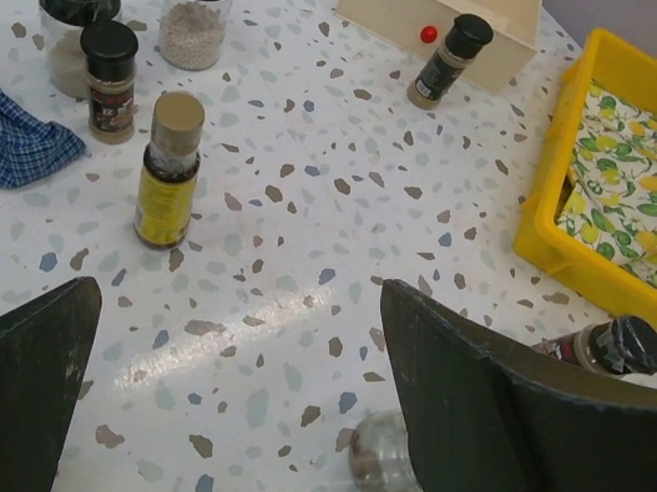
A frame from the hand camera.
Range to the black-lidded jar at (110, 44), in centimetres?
Roughly 34.7 centimetres from the viewpoint.
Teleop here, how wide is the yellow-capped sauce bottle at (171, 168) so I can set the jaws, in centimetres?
Looks like 3.3 centimetres.
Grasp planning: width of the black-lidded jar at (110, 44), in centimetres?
roughly 3.4 centimetres
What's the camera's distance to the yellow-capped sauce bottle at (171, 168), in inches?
I'd estimate 11.8 inches.
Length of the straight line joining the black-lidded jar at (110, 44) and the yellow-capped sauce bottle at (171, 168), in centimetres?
Just about 11.8 centimetres.
